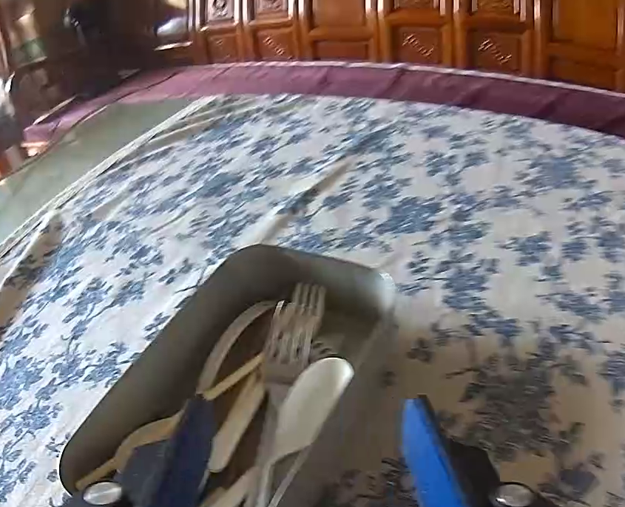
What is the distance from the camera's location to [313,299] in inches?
12.40

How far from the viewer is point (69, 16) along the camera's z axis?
4.622ft

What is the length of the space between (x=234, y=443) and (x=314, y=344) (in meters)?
0.09

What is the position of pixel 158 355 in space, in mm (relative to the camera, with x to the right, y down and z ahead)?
(-95, 61, 264)

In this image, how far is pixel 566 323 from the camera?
290 mm

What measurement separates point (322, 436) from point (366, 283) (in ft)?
0.37

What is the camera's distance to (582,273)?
1.069 ft

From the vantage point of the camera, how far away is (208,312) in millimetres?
302

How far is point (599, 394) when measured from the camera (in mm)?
240

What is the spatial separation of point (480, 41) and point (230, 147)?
859 mm

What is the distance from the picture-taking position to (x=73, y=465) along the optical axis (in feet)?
0.67

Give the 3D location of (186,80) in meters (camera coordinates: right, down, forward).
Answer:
(-0.414, -0.578, 1.397)

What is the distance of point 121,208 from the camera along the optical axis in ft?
1.70

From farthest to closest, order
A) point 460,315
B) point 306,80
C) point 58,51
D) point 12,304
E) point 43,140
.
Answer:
point 58,51 > point 43,140 > point 306,80 > point 12,304 > point 460,315

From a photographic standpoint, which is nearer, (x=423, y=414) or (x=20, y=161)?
(x=423, y=414)

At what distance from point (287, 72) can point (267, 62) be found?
0.19 meters

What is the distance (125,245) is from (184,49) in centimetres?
140.5

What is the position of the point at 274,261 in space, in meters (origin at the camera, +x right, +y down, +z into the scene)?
(-0.027, 0.006, 0.320)

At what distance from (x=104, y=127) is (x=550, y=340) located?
0.84m

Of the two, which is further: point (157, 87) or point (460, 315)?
point (157, 87)

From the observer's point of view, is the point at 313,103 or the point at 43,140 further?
the point at 43,140

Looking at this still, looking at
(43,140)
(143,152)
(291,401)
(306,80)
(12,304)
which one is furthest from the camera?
(43,140)

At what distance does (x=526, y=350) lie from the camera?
0.28 m
